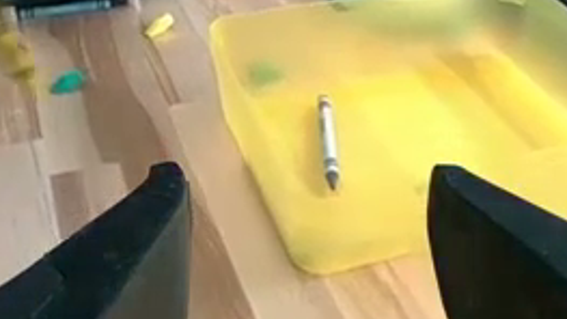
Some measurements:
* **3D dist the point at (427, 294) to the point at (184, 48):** 0.283 meters.
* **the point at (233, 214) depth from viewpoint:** 0.428 meters.
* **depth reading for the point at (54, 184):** 0.439 meters.
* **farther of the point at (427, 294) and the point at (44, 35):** The point at (44, 35).
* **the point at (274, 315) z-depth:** 0.375 meters.
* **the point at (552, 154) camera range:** 0.386 meters.
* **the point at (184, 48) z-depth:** 0.560 meters.
